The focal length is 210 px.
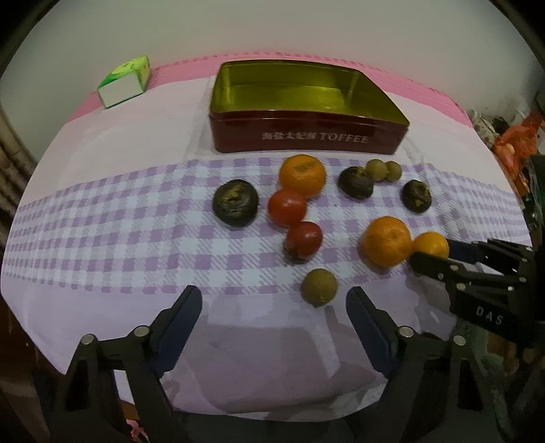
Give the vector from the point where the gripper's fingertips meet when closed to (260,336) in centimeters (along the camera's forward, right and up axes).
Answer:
(0.5, -0.9, -4.1)

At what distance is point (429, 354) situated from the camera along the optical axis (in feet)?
0.163

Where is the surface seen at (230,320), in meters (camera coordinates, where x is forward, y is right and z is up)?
(0.139, -0.032, -0.065)

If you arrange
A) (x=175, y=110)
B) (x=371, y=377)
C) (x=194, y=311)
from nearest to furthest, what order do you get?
1. (x=194, y=311)
2. (x=371, y=377)
3. (x=175, y=110)

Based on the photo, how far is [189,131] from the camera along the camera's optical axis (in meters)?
0.227

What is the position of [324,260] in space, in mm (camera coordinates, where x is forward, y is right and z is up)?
(164, 41, -24)

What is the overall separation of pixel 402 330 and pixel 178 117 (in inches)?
12.83

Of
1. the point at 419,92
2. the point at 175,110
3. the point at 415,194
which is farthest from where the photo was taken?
the point at 419,92

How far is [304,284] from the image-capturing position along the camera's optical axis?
14.1cm

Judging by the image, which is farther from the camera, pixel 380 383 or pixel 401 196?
pixel 401 196

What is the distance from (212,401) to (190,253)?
0.119 m

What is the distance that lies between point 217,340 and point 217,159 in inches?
6.74

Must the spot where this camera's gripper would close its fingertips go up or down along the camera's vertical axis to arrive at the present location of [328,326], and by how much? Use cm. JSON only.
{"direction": "down", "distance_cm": 3.7}

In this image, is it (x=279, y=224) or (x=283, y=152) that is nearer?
(x=279, y=224)

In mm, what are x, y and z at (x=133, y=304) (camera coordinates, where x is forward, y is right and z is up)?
(137, -117, -62)

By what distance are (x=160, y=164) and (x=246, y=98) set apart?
0.534 feet

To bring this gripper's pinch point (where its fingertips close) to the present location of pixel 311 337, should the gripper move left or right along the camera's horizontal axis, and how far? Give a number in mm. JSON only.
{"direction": "right", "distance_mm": 28}

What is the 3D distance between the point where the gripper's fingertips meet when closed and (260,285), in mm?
25

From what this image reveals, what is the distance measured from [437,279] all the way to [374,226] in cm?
6.9

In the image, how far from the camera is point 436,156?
247 mm

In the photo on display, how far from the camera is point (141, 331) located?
6.6cm

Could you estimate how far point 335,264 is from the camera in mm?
163

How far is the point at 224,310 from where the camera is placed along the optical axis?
0.467 ft

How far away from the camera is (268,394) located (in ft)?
0.380

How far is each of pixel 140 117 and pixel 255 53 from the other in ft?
1.081

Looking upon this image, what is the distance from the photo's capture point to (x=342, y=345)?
134 millimetres
